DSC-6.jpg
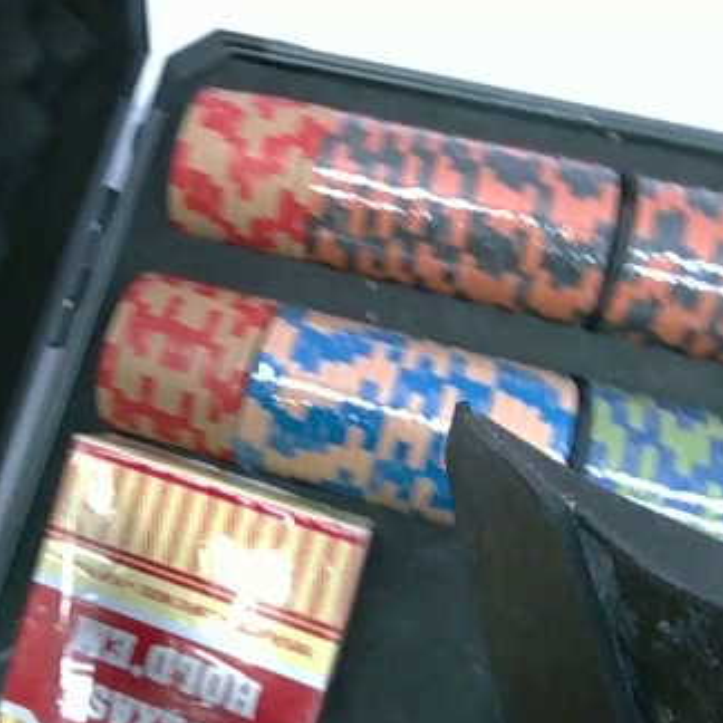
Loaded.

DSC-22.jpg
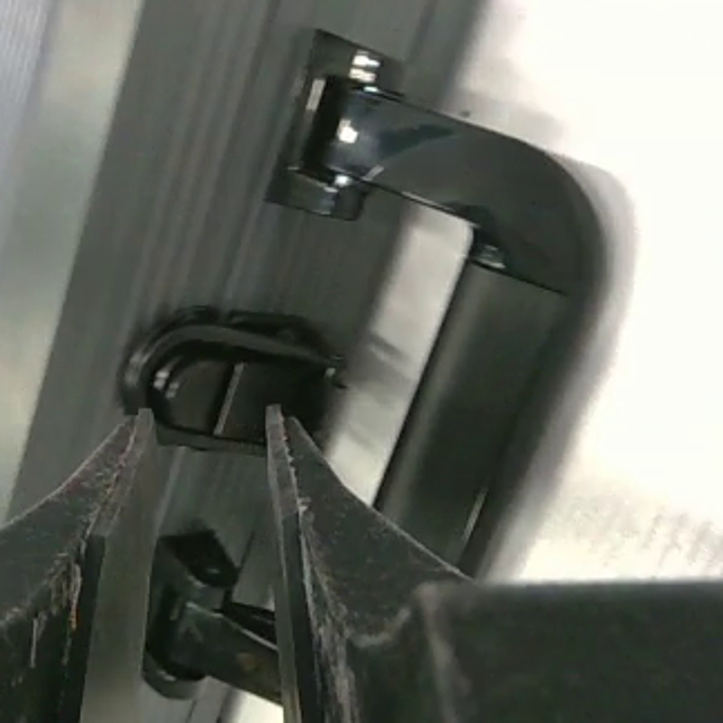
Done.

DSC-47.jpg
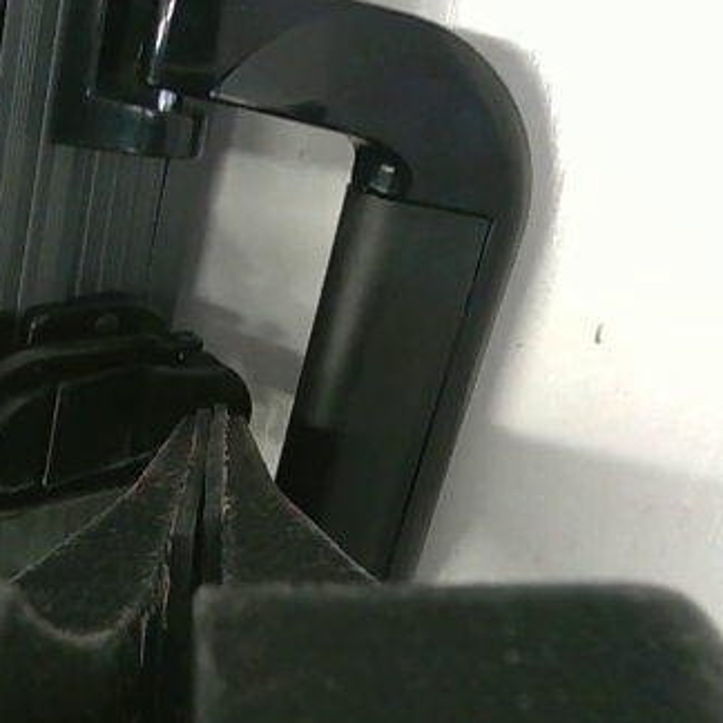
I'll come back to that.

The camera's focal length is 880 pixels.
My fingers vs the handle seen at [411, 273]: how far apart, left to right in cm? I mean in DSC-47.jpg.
3.1 centimeters right
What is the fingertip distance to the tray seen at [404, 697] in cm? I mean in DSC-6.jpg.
8.0 centimeters
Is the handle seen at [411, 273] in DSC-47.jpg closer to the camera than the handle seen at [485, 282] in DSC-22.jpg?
yes
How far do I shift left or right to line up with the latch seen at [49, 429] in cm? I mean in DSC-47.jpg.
2.6 centimeters left
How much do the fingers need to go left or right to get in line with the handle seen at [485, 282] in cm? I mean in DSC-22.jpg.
5.3 centimeters right
